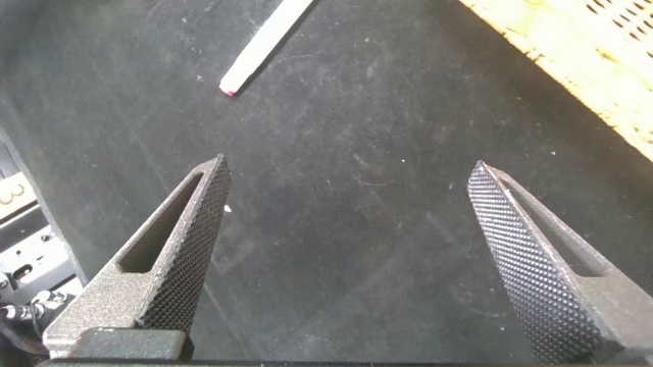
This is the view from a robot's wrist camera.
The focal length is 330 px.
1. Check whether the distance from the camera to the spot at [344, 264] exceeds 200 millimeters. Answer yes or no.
Yes
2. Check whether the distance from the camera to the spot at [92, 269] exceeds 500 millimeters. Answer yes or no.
No
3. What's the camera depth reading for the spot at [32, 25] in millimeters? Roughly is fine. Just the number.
412
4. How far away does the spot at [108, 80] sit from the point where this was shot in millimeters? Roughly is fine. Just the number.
371
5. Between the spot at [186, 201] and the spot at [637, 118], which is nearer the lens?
spot at [186, 201]
